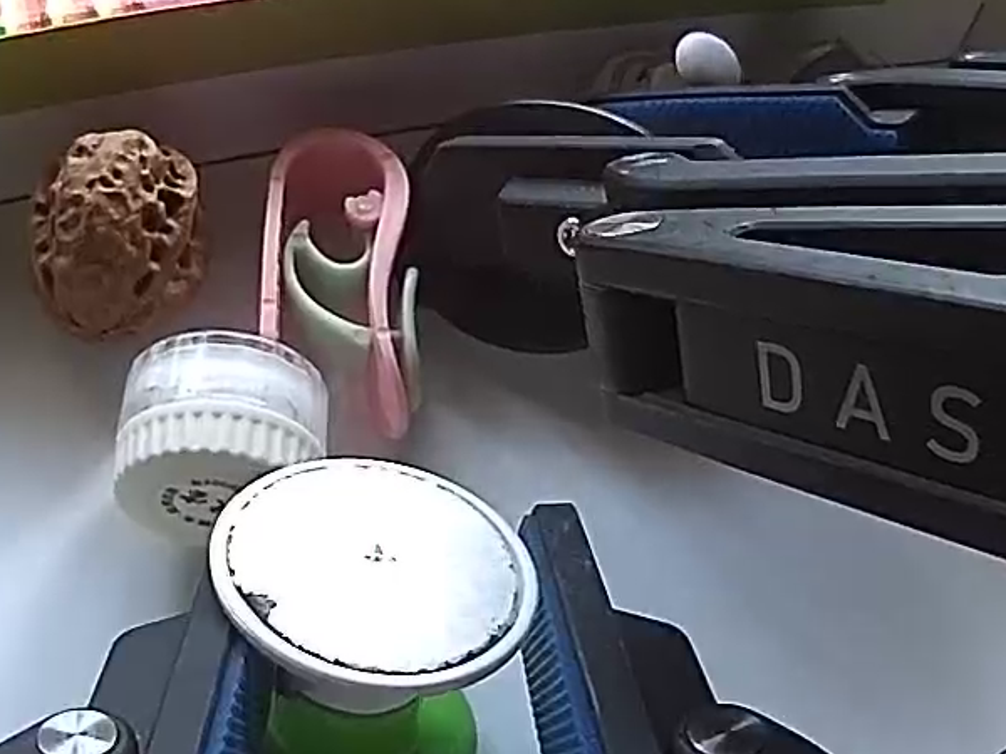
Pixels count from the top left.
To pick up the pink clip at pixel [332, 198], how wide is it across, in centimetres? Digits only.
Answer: 1.9
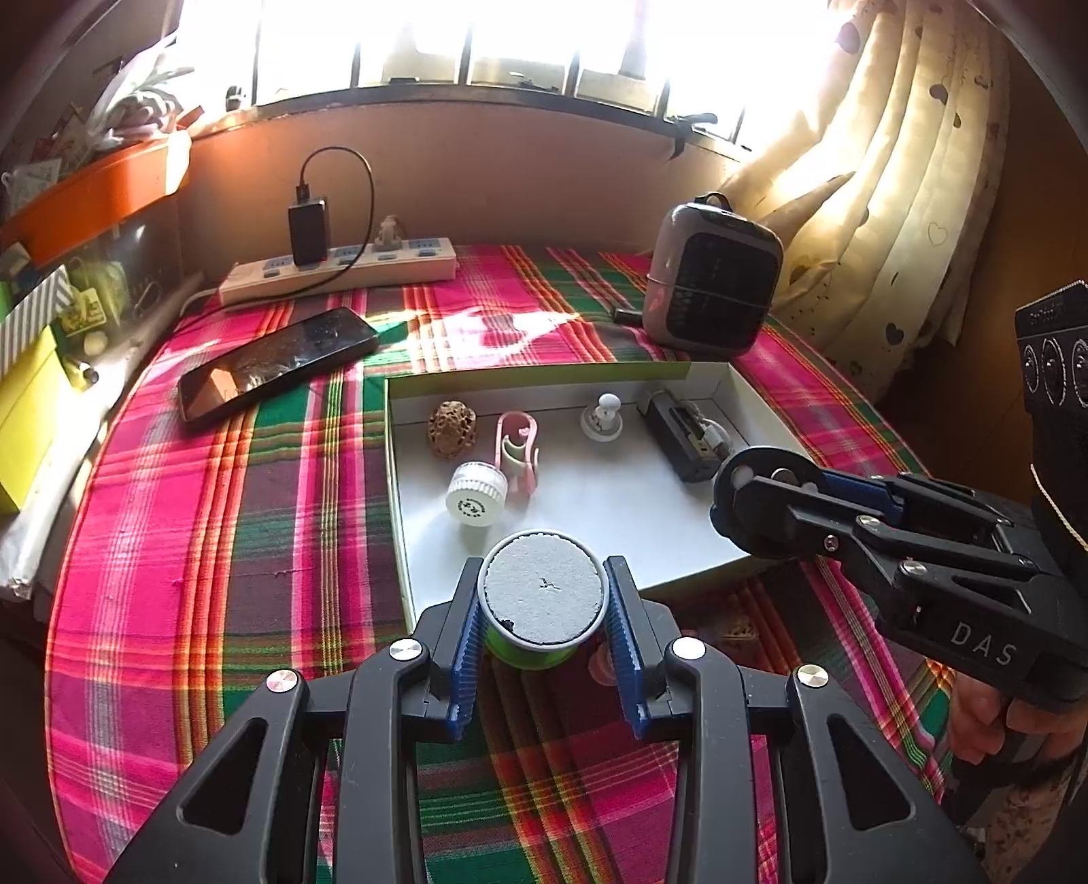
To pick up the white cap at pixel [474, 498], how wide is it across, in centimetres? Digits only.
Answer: 2.6
